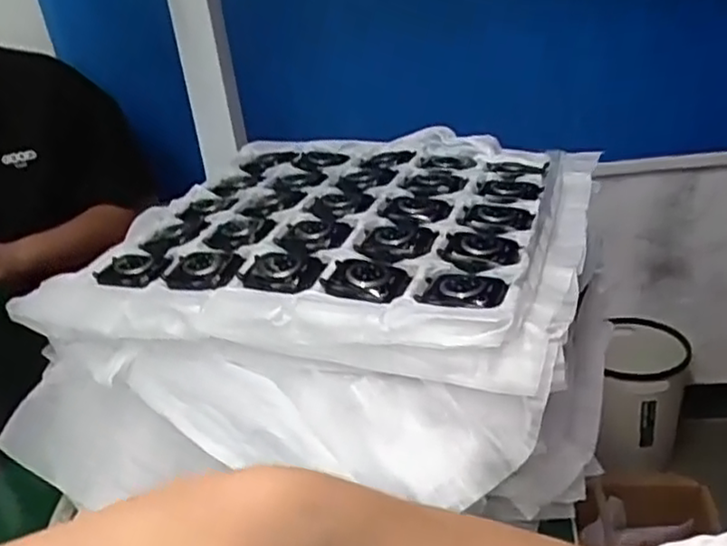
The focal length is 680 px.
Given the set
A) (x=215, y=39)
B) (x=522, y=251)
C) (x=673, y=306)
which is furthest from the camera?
(x=673, y=306)

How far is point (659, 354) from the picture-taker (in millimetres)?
1071

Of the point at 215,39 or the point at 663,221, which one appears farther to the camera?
the point at 663,221

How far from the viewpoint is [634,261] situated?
3.540 ft

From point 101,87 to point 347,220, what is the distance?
0.83 m

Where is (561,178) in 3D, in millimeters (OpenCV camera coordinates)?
(142, -67, 488)

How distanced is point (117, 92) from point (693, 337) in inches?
41.20

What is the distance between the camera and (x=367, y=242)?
0.42m

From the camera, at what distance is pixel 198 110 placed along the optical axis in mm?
663

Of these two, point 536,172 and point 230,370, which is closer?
point 230,370

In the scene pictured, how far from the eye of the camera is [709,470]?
122.4 cm

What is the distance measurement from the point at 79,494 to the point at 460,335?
249 millimetres

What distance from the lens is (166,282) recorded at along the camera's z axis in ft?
1.37

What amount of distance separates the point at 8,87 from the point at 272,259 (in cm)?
82.7

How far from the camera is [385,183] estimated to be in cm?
49.4

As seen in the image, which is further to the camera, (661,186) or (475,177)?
(661,186)

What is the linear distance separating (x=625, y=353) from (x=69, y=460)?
0.87 metres

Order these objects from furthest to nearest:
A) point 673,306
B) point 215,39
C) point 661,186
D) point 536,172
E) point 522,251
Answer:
point 673,306, point 661,186, point 215,39, point 536,172, point 522,251

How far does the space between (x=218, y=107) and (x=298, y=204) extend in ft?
0.77

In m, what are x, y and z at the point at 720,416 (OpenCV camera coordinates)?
(0.637, 0.255, 1.214)

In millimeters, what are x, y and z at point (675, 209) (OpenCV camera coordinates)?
(466, -95, 1017)

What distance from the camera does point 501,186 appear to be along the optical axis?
0.47 meters

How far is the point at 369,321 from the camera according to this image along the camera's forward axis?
35.5 cm
